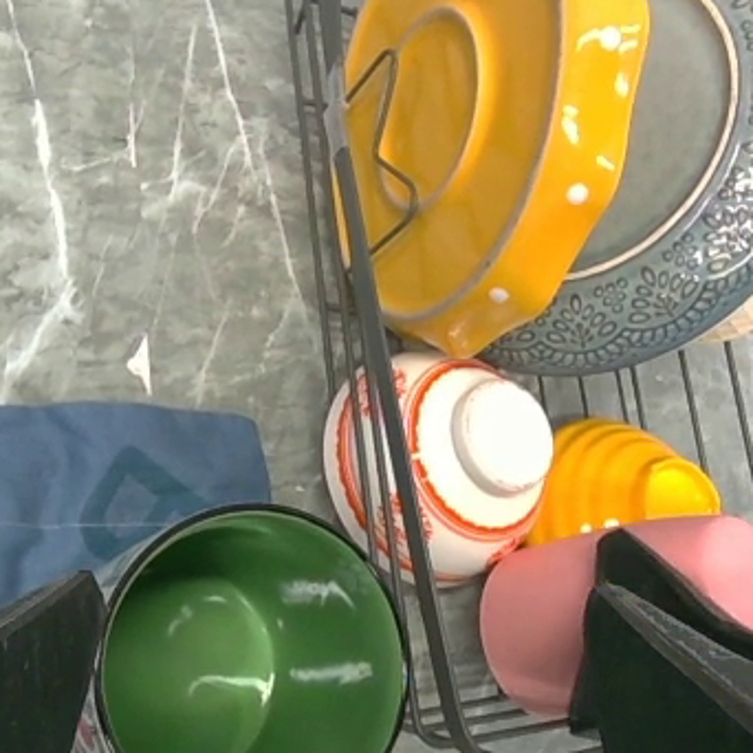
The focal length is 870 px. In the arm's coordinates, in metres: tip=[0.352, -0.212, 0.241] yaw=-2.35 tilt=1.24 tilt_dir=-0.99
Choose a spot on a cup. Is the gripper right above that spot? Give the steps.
Cup: pixel (247, 699)
Spot straight below the gripper: (54, 684)
Offset right in the image ≈ 0.074 m
Offset up in the image ≈ -0.003 m
Image right, in the arm's axes = (cos(yaw), sin(yaw)) = (cos(-2.35), sin(-2.35)) = (-0.703, -0.711)
Image up, in the arm's axes = (-sin(yaw), cos(yaw)) = (0.711, -0.703)
Move = offset right * image right + offset up * image up = 0.074 * (-0.703, -0.711) + (-0.003) * (0.711, -0.703) = (-0.054, -0.051) m
Target = tip + move = (0.352, -0.212) + (-0.054, -0.051) = (0.298, -0.263) m
Length of the move = sqrt((-0.054)^2 + (-0.051)^2) = 0.074 m
Lined up (within 0.02 m)? 0.074 >= 0.02, so no
